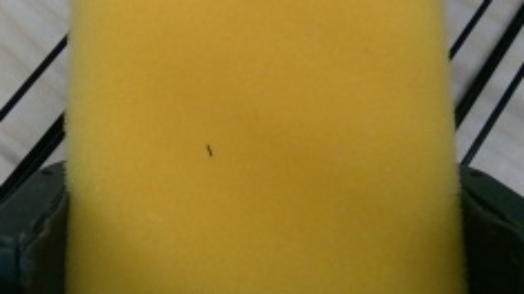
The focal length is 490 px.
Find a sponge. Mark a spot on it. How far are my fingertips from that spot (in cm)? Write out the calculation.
Where the fingertips would meet: pixel (251, 195), depth ≈ 11.2 cm
Sponge: pixel (262, 168), depth ≈ 8.3 cm
Ahead = object depth - fingertip depth = 8.3 - 11.2 = -2.9 cm
Right of the fingertips ≈ 0.0 cm
Down from the fingertips ≈ -0.7 cm
Total distance = sqrt(ahead^2 + right^2 + down^2) = sqrt((-2.9)^2 + 0.0^2 + (-0.7)^2) = 3.0 cm
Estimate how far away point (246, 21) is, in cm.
8.6
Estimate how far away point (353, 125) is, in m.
0.084
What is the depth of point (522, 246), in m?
0.068
